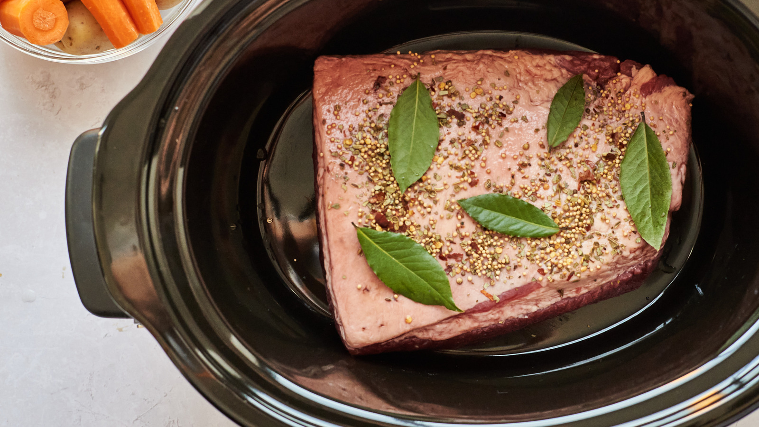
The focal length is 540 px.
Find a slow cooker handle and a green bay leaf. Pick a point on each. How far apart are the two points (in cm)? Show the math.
Slow cooker handle: at (86, 230), depth: about 26.3 cm
Green bay leaf: at (647, 183), depth: about 28.7 cm
Gap in the image plane: about 28.7 cm
Depth gap = 28.7 - 26.3 = 2.4 cm
Total distance = sqrt(gap in the image plane^2 + depth gap^2) = sqrt(28.7^2 + 2.4^2) = 28.8 cm
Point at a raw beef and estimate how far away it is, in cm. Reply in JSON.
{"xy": [480, 165], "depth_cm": 29.0}
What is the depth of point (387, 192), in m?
0.288
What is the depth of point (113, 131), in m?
0.248
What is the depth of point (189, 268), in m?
0.273
